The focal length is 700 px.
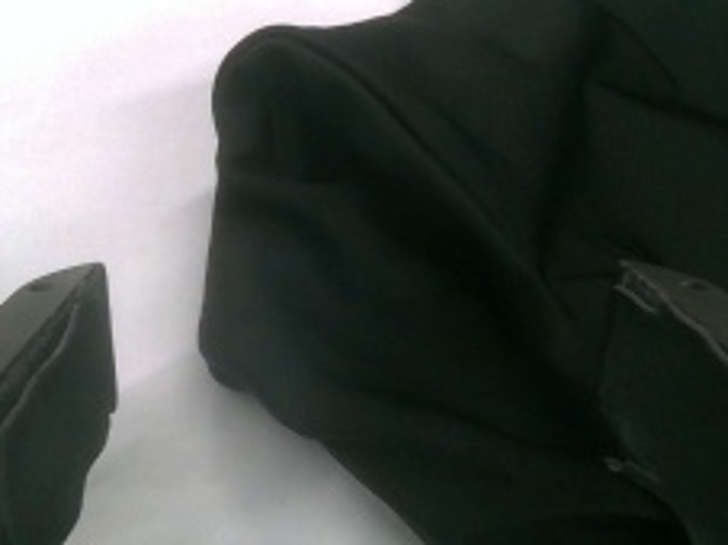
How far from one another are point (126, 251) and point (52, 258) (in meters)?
0.014

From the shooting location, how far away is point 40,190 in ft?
0.439

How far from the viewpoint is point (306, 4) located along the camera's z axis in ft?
0.563

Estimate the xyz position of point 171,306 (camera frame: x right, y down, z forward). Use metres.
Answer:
(-0.036, 0.006, 0.128)

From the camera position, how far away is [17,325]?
73 millimetres

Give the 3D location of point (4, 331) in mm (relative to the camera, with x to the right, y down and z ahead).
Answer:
(-39, 7, 72)

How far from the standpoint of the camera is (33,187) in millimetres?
134

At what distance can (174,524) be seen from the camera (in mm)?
115

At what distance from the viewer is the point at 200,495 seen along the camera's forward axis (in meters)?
0.118

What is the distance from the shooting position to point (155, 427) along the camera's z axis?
0.394 feet

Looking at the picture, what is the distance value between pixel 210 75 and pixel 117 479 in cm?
9.1

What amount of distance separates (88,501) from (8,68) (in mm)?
95

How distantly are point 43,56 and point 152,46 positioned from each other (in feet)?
0.080

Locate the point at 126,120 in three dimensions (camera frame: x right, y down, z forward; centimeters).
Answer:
(-5.2, -3.3, 14.6)

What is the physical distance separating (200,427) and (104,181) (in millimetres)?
55

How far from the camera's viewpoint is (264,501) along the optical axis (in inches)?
4.71

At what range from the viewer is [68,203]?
134mm
